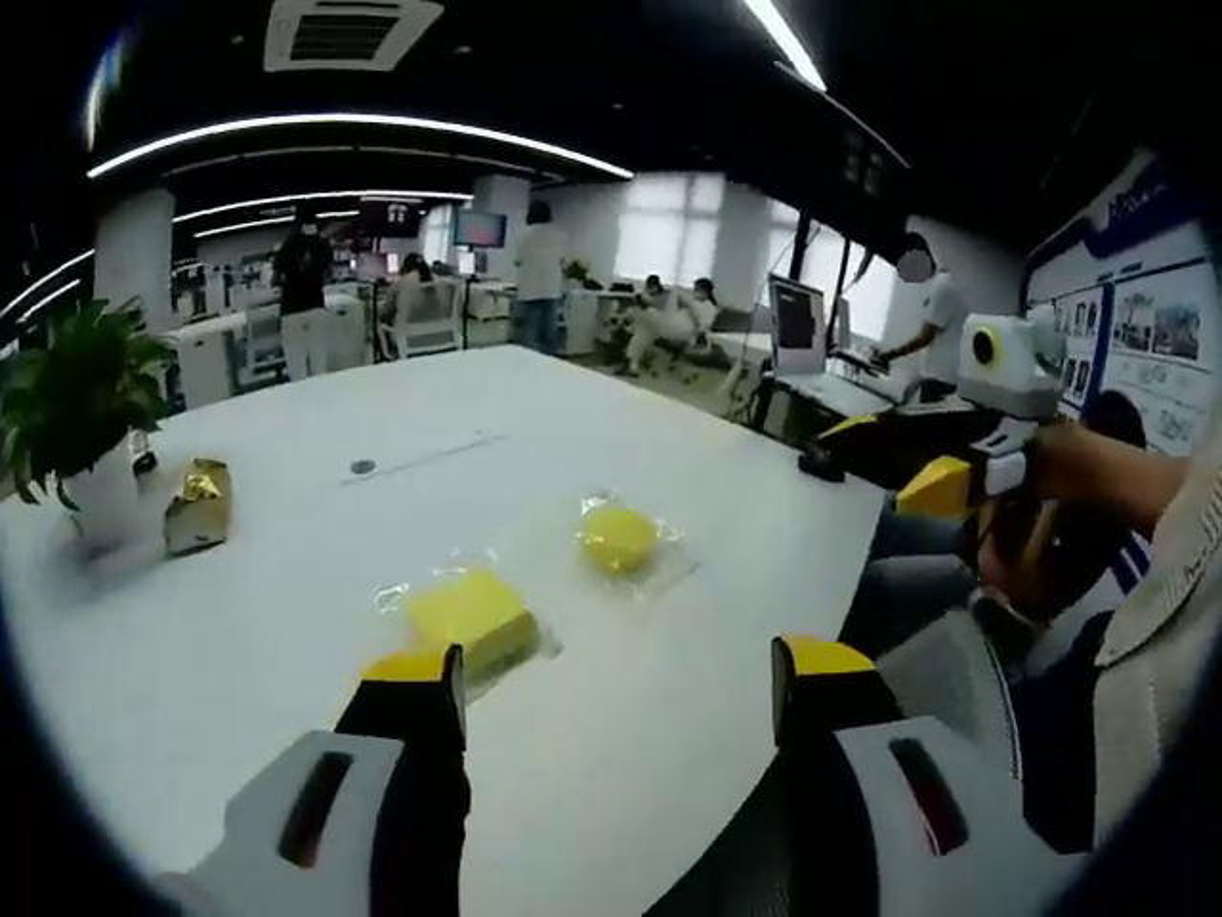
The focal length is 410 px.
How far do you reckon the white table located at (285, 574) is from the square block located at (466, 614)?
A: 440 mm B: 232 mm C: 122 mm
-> B
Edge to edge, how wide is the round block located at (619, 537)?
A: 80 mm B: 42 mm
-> A
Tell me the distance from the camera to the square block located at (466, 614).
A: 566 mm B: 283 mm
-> B
